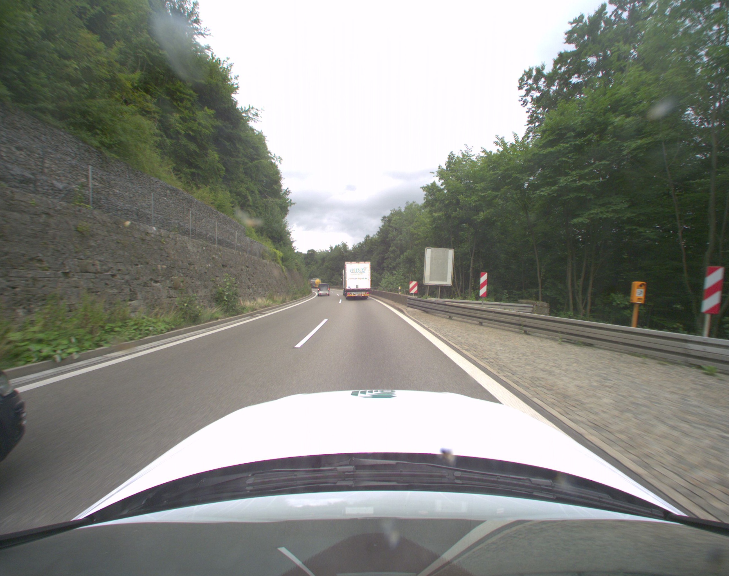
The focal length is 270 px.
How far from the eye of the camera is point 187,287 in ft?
38.0

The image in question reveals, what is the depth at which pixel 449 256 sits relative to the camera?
61.9ft

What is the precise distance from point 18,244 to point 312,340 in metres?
6.99

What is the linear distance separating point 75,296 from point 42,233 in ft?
5.35

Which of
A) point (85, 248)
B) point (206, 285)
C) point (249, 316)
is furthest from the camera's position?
point (249, 316)

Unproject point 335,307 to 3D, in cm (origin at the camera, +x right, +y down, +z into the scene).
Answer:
(-250, 153, 2012)

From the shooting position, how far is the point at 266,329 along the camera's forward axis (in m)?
10.1

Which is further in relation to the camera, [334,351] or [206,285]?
[206,285]

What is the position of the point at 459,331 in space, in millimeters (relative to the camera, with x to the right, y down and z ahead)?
(3039, 1525, 9268)

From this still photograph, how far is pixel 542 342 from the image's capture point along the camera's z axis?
8.05m

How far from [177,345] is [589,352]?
10892 mm

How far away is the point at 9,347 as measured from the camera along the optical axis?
5.07 meters

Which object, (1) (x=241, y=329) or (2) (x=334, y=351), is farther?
(1) (x=241, y=329)

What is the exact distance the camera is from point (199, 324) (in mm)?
10802

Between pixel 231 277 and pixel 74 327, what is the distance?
32.6 feet

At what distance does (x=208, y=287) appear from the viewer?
1329cm

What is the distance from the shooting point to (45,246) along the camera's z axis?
669cm

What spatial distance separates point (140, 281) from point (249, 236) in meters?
16.6

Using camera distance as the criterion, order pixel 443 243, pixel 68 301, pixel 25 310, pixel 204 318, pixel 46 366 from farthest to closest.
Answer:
pixel 443 243
pixel 204 318
pixel 68 301
pixel 25 310
pixel 46 366

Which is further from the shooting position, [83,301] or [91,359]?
[83,301]

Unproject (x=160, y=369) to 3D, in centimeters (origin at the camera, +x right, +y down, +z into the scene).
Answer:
(-409, 160, 532)

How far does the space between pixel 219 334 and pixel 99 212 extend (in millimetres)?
5606

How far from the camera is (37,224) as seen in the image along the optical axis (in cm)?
662
